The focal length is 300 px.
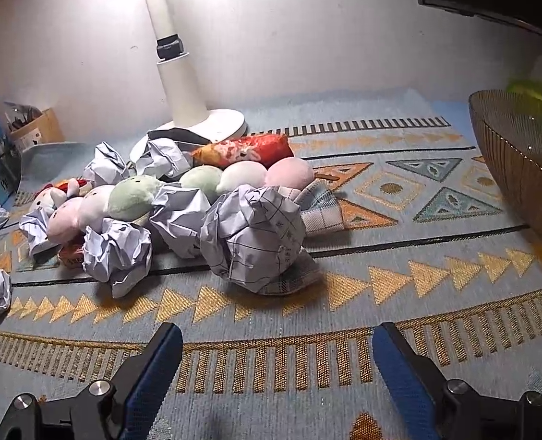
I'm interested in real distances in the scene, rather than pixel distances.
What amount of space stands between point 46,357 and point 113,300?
0.07 m

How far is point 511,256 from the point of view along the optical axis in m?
0.15

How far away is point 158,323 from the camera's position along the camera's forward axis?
6.49 inches

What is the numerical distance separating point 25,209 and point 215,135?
0.34 meters

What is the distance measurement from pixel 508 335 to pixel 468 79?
43.5cm

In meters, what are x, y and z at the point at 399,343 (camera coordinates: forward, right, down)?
(0.089, 0.045, 0.042)

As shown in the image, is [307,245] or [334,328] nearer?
[334,328]

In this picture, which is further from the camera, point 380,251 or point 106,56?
point 106,56

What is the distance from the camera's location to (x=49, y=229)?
0.648 ft

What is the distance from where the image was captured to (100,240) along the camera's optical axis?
179 millimetres

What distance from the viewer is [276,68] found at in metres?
0.39

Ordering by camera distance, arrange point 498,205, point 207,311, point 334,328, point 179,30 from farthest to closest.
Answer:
point 179,30 → point 498,205 → point 207,311 → point 334,328

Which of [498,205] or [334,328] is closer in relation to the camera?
[334,328]

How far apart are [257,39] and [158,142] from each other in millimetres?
241

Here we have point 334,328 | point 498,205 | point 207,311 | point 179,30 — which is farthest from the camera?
point 179,30

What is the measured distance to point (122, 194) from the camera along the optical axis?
0.20 metres

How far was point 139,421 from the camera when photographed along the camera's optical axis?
2.47 inches

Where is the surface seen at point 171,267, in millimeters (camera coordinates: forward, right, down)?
(201, -71, 33)

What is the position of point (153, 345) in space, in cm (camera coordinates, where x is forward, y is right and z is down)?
(9.0, -4.1, 4.3)

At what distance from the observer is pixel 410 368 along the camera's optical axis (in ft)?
0.25

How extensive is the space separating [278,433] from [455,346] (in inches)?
3.88

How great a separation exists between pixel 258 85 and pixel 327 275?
33.7 cm

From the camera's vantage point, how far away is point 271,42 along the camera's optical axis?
1.211ft
